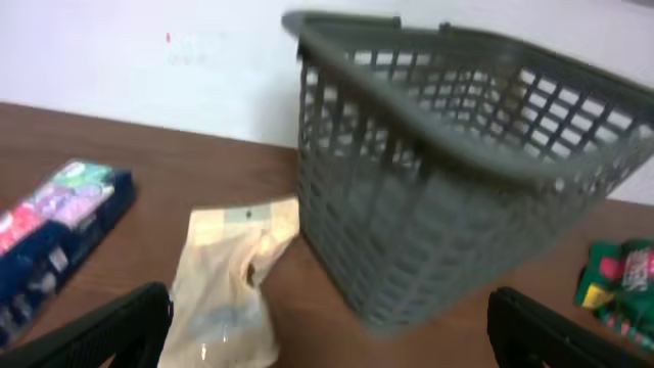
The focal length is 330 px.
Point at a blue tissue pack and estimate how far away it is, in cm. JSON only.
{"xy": [59, 221], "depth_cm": 34.1}
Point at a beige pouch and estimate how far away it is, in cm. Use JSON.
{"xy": [221, 336], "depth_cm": 29.7}
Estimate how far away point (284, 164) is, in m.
0.61
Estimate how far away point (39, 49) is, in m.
0.54
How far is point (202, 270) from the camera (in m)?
0.38
